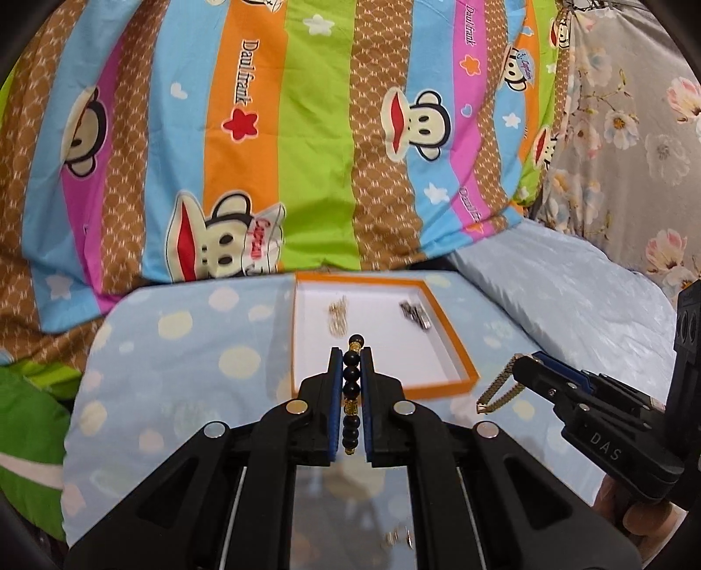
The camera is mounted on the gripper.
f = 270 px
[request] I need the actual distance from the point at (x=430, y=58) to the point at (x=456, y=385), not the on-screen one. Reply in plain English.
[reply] approx 70.6 cm
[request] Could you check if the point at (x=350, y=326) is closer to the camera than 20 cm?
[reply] nope
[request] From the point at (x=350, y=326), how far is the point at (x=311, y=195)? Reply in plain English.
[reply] Roughly 24.5 cm in a straight line.
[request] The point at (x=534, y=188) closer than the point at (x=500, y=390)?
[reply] nope
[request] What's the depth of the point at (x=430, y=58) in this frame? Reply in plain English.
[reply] Looks like 47.1 cm.
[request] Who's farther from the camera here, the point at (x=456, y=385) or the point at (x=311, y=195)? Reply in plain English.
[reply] The farther one is the point at (x=311, y=195).
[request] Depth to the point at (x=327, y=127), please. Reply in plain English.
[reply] The depth is 46.2 cm.
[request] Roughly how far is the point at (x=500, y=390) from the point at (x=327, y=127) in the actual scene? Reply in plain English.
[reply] The distance is about 53.2 cm.
